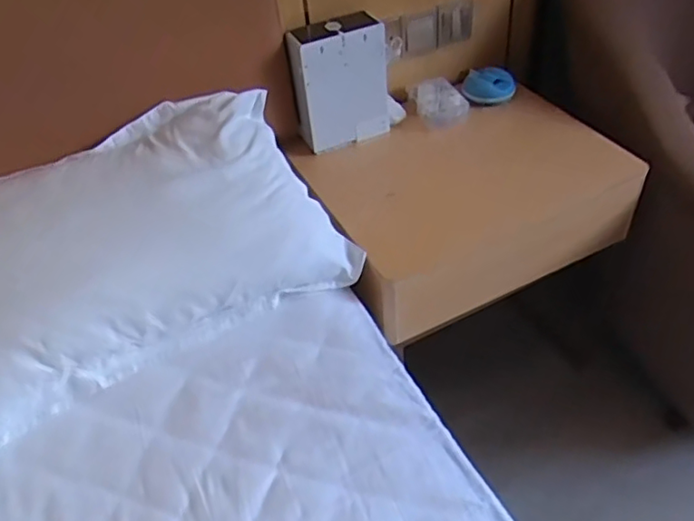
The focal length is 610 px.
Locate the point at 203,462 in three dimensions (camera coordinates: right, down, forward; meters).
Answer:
(-0.188, 0.264, 0.798)

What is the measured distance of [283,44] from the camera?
1127 millimetres

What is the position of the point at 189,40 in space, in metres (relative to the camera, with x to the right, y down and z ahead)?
(-0.309, -0.431, 1.195)

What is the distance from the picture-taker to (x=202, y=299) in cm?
91.5

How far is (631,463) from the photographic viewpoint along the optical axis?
1.316 meters

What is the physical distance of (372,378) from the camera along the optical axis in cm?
86.9

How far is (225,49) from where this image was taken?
1.175 m

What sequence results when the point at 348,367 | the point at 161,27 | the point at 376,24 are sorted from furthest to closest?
the point at 161,27 → the point at 376,24 → the point at 348,367

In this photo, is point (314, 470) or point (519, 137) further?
point (519, 137)

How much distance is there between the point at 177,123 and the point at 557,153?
0.735m

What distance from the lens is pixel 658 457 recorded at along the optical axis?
1.323 meters

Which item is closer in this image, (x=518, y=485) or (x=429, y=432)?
(x=429, y=432)

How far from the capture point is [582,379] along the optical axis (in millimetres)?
1620

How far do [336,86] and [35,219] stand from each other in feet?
1.887

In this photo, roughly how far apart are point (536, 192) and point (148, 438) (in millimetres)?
841

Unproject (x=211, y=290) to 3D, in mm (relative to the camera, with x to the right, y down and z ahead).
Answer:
(-204, 46, 919)

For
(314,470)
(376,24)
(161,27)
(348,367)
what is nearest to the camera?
(314,470)

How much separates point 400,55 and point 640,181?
53.9 centimetres

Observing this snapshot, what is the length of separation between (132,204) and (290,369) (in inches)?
13.31

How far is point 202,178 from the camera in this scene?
37.49 inches

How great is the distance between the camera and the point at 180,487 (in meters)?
0.778

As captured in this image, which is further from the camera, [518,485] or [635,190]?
[518,485]

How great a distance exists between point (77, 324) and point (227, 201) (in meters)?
0.277
